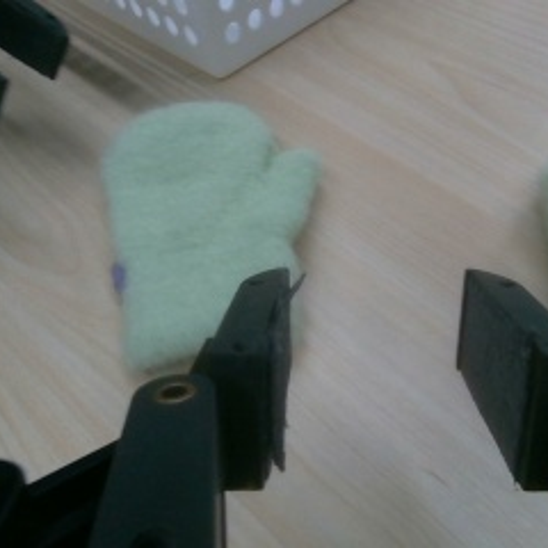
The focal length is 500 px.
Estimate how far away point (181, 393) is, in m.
0.07
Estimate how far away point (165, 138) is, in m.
0.20
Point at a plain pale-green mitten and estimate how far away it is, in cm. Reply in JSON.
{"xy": [190, 215], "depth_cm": 17.5}
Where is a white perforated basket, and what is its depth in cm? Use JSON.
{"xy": [224, 28], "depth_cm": 23.4}
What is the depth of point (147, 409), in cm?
6.4
